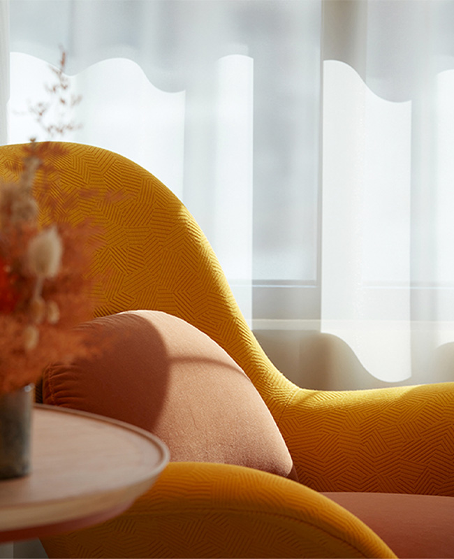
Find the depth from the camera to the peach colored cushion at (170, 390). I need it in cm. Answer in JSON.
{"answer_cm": 161.0}

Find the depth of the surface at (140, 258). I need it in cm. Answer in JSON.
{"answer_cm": 188.1}

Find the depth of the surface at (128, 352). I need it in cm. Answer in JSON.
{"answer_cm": 159.1}

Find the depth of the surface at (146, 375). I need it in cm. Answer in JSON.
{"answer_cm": 158.7}

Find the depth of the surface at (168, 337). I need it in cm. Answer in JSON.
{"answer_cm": 168.4}

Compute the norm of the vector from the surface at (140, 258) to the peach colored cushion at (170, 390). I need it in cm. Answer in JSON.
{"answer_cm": 36.5}

